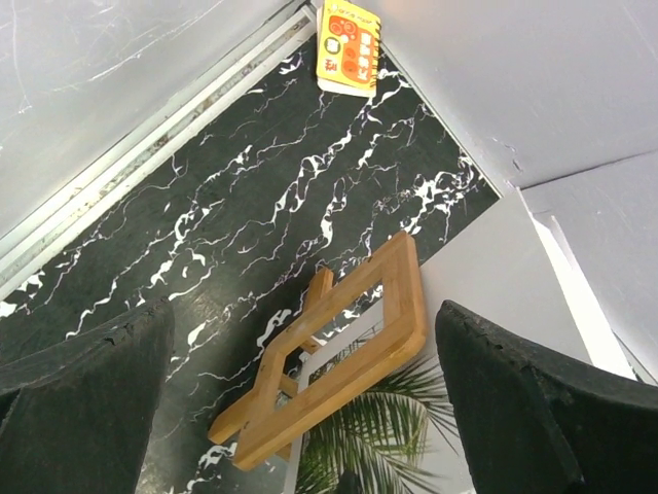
Question: Which is the more faraway one, pixel (491, 466) or pixel (377, 391)?
Answer: Pixel (377, 391).

Question: Checking: how far is pixel (100, 426) from my camera right now? Round it. Spell it out.
Answer: Four inches.

Question: How far back from the lens is pixel (296, 23)? Round it. Spell it out.
Answer: Twenty-two inches.

